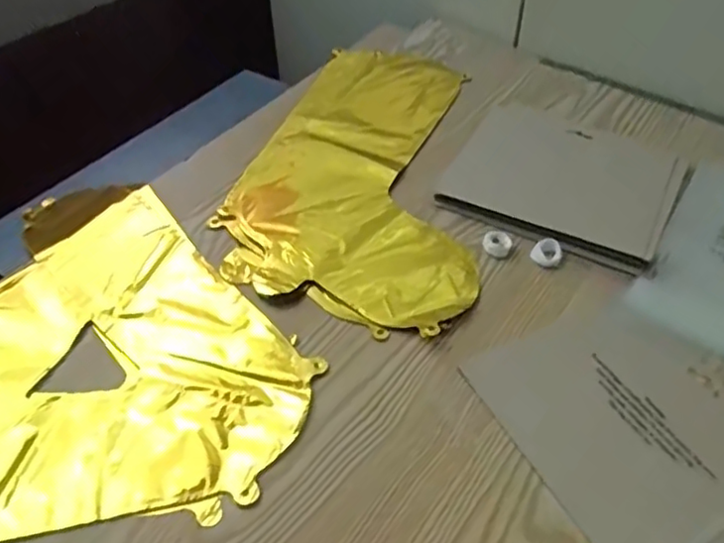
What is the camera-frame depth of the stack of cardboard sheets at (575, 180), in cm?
62.3
